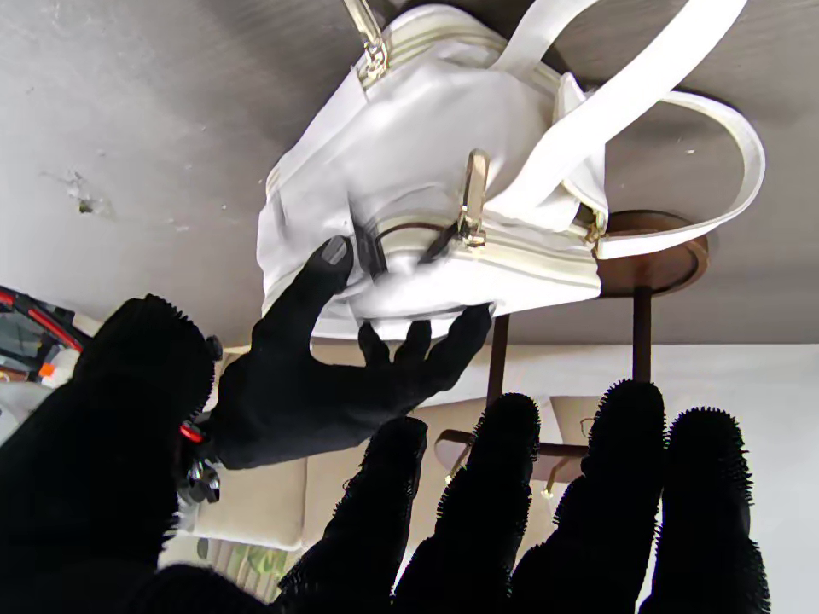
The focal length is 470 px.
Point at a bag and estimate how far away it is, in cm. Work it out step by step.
Pixel: (476, 233)
Edges: (510, 39), (510, 311)
Apparent size = 311 - 39 = 272 px
True size ≈ 13.6 cm
Distance from the camera = focal length · true size / apparent size = 470 · 13.6 / 272 = 23.5 cm
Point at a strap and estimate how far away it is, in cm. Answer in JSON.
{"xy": [583, 141], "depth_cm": 18.4}
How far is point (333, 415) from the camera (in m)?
0.25
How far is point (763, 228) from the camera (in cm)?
34.0
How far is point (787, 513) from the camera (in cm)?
49.4
